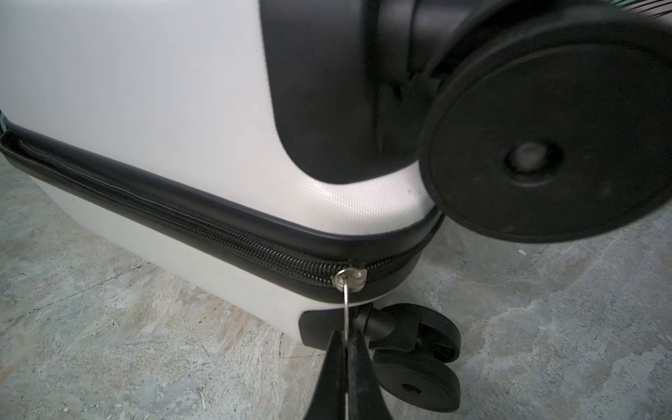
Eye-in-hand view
Prompt: Which is at a greater distance from the camera, the point at (x=342, y=261) or the point at (x=531, y=392)?
Response: the point at (x=531, y=392)

Prompt: What's the depth to the point at (x=65, y=100)? Measure in mm.
Response: 117 millimeters

Prompt: If you stretched a string from the point at (x=582, y=173) straight to the point at (x=552, y=387), how long would it be? Measure in mm.
Response: 216 millimeters

Prompt: how far the point at (x=65, y=100) from the point at (x=85, y=350)
Measure in mm.
Response: 188 millimeters

Prompt: Need the farther of the point at (x=582, y=173) and the point at (x=85, y=350) from the camera.
Response: the point at (x=85, y=350)

Prompt: hey which is further back, the point at (x=552, y=387) or the point at (x=345, y=167)
Response: the point at (x=552, y=387)

